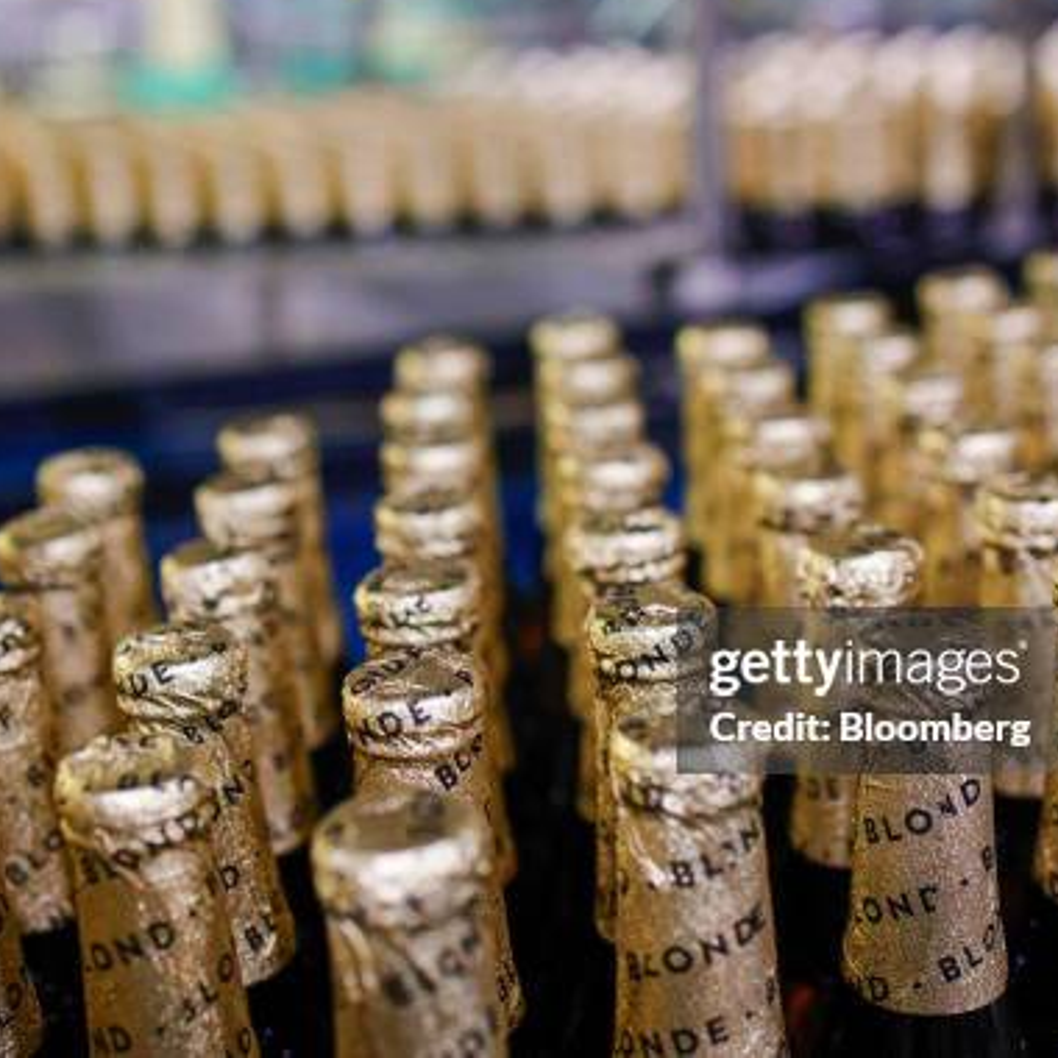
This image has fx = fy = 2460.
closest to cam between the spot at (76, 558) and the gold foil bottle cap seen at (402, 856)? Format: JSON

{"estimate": "gold foil bottle cap seen at (402, 856)"}

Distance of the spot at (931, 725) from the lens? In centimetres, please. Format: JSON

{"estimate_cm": 47.8}

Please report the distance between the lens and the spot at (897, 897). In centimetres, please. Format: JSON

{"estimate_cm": 50.1}

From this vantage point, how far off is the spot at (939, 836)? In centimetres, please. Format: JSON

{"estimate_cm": 49.4}

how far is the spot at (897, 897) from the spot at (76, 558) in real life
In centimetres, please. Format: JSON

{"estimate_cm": 21.2}

